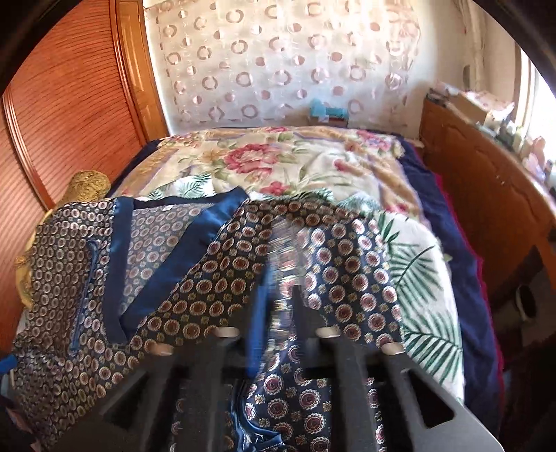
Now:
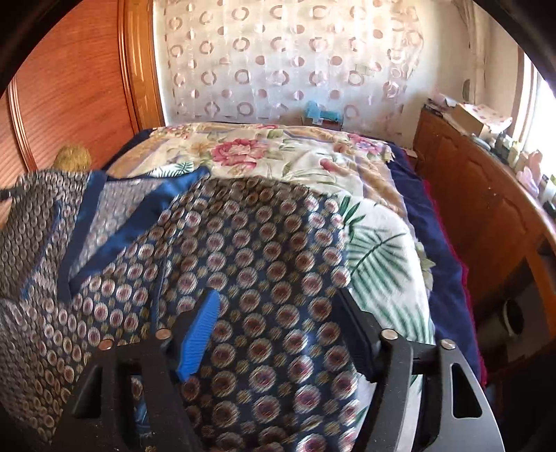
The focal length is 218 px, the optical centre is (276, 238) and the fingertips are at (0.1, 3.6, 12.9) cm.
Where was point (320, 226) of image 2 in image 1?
[368, 248]
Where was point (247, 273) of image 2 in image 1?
[313, 297]
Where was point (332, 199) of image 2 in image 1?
[372, 219]
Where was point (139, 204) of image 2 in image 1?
[182, 234]
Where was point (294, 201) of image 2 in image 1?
[342, 224]
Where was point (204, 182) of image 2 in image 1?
[246, 207]
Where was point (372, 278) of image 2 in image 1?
[412, 291]
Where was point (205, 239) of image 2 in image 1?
[265, 267]
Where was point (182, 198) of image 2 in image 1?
[228, 227]
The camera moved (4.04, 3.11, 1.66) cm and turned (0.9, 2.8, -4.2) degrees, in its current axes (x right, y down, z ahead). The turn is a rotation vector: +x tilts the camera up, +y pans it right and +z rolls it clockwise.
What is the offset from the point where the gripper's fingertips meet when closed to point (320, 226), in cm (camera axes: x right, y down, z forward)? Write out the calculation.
Same point in image 1: (368, 248)
Lens distortion: too large to triangulate
Estimated depth ≈ 19.2 cm
Right of the camera = (x - centre x) · depth / focal length = (320 - 276) · 19.2 / 218 = 3.9 cm
Down from the camera = (y - centre y) · depth / focal length = (226 - 238) · 19.2 / 218 = -1.1 cm
From the fingertips = (right, down, depth) - fingertips = (3.9, -1.1, 19.2) - (0.1, 3.6, 12.9) = (3.8, -4.7, 6.3) cm
Would closing now pinch that exact spot? no
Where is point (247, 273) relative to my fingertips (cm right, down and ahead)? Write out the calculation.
Same point in image 1: (313, 297)
Lens distortion: small
Without the rotation = (313, 297) rotated by (-0.9, -2.8, 4.2) degrees = (298, 302)
Disparity in x = 298 - 247 = 51 px
Pixels from centre = 298 - 276 = 22 px
Depth = (focal length · move right - pixels from centre · move ahead) / disparity = (218 · 4.04 - 22 · 1.66) / 51 = (880.72 - 36.52) / 51 = 844.2 / 51 = 16.6 cm
Right of the camera = (x - centre x) · depth / focal length = (247 - 276) · 16.6 / 218 = -2.2 cm
Down from the camera = (y - centre y) · depth / focal length = (273 - 238) · 16.6 / 218 = 2.7 cm
From the fingertips = (right, down, depth) - fingertips = (-2.2, 2.7, 16.6) - (0.1, 3.6, 12.9) = (-2.3, -0.9, 3.7) cm
Would closing now pinch that exact spot? no
